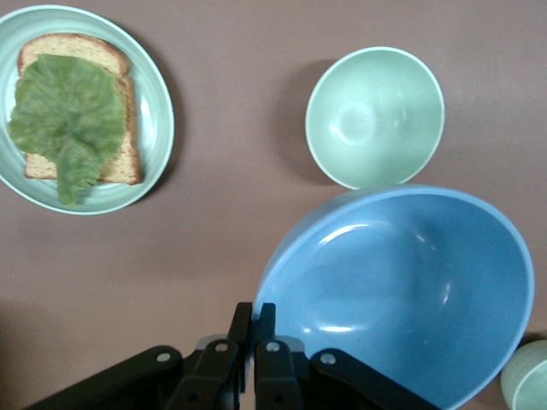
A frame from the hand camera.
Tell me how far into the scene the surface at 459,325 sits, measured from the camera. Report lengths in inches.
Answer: That's 7.2 inches.
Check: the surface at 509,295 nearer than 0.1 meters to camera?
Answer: no
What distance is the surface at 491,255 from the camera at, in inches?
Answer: Roughly 6.4 inches.
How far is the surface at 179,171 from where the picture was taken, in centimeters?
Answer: Around 37.3 centimeters.
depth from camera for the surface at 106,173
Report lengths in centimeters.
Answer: Close to 34.4 centimeters.
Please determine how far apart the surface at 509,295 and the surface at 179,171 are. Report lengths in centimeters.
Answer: Best guess: 32.0 centimeters.
